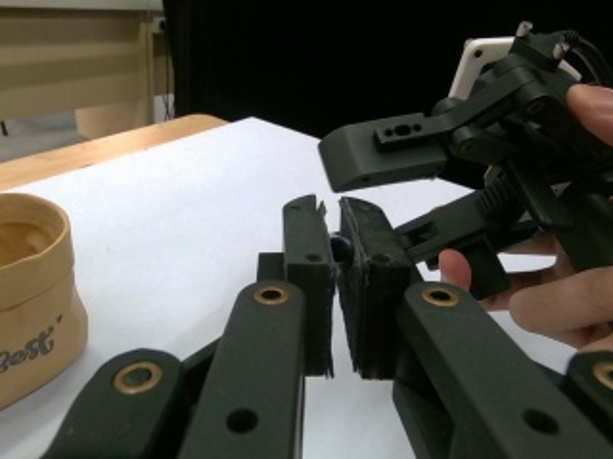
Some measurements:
Please tell me the depth of point column 589, row 230 as seen from the camera. Tell me briefly.
=> 16.8 cm from the camera.
Looking at this photo, what's the depth of point column 202, row 111? Tell me briefly.
=> Around 144.7 cm.
Q: distance between point column 202, row 111 and point column 512, row 196? Tell me briefly.
=> About 140.1 cm.
Please tell me the depth of point column 144, row 71 as seen from the camera. Tell me briefly.
=> Around 169.7 cm.
Point column 117, row 127 or point column 184, row 209, which one's closer? Tell me briefly.
=> It's point column 184, row 209.
What's the camera depth reading for point column 512, row 196? Tell me briefly.
=> Depth: 18.5 cm.
